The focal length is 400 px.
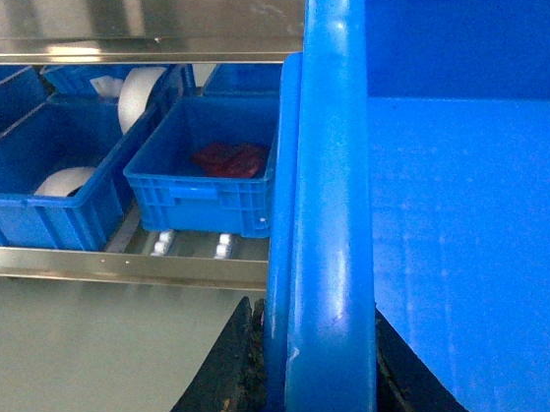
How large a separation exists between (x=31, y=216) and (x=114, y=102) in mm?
429

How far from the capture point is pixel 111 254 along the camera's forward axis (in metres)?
0.85

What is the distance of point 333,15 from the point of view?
10.5 cm

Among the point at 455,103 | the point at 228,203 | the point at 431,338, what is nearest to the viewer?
the point at 431,338

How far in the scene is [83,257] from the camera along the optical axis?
0.86 metres

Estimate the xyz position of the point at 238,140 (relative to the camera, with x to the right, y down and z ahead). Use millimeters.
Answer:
(-105, -191, 1165)

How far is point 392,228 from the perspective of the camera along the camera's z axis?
257mm

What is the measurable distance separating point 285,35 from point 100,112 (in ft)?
2.83

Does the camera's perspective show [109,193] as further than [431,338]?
Yes

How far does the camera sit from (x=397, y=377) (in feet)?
0.23

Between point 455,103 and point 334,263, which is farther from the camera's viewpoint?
point 455,103

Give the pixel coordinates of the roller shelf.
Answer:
(185, 242)

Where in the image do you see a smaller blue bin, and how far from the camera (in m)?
[208,169], 1.071 m

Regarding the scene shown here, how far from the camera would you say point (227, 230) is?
2.933 feet

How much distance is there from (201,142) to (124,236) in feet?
1.32

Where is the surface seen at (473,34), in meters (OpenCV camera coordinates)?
(0.121, -0.105, 0.247)

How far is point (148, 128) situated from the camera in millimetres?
1050

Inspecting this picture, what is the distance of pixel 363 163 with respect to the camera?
0.09m

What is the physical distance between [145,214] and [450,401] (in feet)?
2.93
